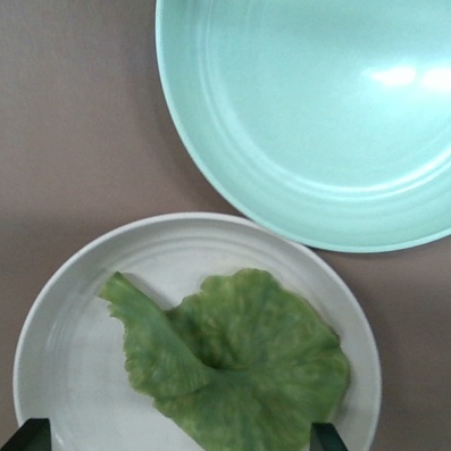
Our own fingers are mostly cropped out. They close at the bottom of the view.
side shift to align with the blue plate located at 360,124:
8.4 cm to the right
side shift to align with the green lettuce located at 242,362:
2.8 cm to the right
the blue plate located at 360,124 distance along gripper axis:
6.1 cm
fingers to the green lettuce located at 242,362 forward along the gripper's pointing direction:
7.5 cm
